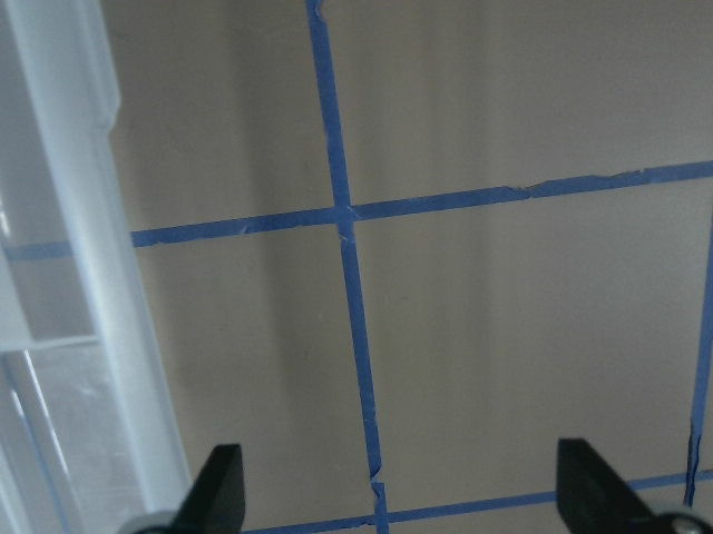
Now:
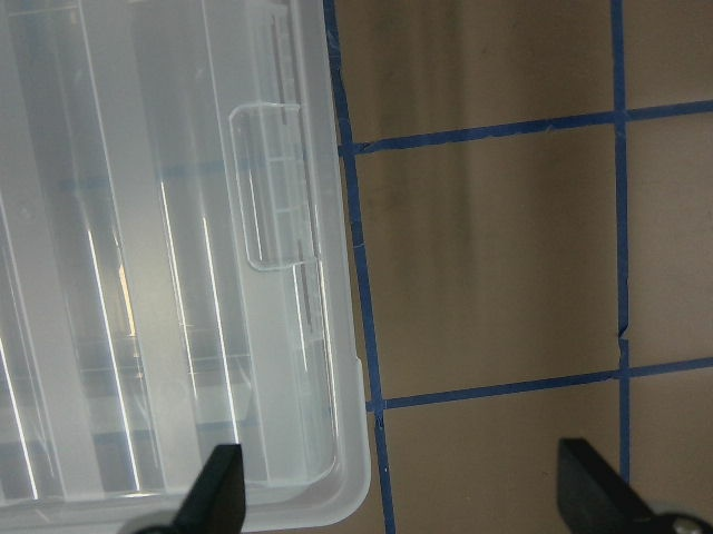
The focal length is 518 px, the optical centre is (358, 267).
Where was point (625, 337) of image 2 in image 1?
[379, 480]
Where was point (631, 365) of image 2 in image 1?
[388, 510]
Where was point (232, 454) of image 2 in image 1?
on the gripper
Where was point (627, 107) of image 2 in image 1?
[352, 202]
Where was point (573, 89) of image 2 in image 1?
[272, 179]
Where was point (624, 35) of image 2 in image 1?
[339, 102]
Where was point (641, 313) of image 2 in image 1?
[397, 453]
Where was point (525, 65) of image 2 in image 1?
[196, 146]
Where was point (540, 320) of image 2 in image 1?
[266, 464]
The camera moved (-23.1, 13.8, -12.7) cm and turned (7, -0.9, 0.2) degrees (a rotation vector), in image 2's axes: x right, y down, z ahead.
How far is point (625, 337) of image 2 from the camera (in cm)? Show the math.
In image 1: (379, 480)
Lens distortion: small
With the camera's turn undone = (379, 480) rotated by (-7, 0.9, -0.2) degrees = (390, 558)
Disparity in x = 390 - 625 = -235 px
Pixels from centre = 390 - 358 = 32 px
Depth = (focal length * move right - pixels from centre * move ahead) / disparity = (518 * (-23.1) - 32 * (-12.7)) / (-235) = (-11965.8 - (-406.4)) / (-235) = -11559.4 / (-235) = 49.2 cm
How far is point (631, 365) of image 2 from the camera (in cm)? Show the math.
In image 1: (388, 510)
Lens distortion: small
With the camera's turn undone = (388, 510) rotated by (-7, 0.9, -0.2) degrees = (400, 593)
Disparity in x = 400 - 631 = -231 px
Pixels from centre = 400 - 358 = 42 px
Depth = (focal length * move right - pixels from centre * move ahead) / disparity = (518 * (-23.1) - 42 * (-12.7)) / (-231) = (-11965.8 - (-533.4)) / (-231) = -11432.4 / (-231) = 49.5 cm
